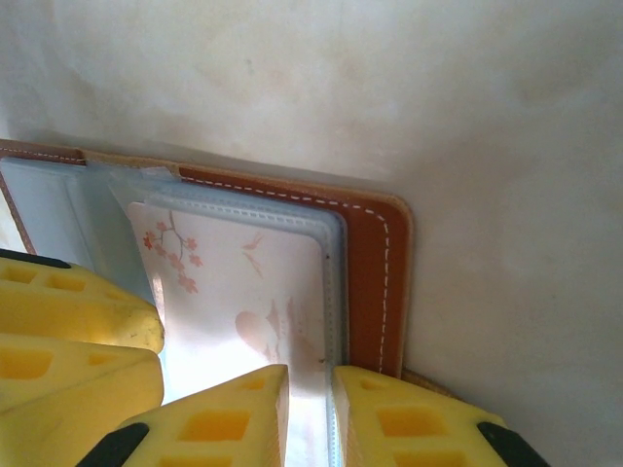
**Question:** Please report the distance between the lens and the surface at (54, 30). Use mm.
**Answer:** 102mm

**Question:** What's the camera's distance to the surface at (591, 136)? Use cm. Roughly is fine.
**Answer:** 5cm

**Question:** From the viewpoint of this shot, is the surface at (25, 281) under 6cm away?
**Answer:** Nope

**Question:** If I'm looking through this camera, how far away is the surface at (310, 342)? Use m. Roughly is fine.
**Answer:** 0.09m

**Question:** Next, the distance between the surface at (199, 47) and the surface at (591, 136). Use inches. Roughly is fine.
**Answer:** 3in

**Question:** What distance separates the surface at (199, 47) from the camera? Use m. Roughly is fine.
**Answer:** 0.08m

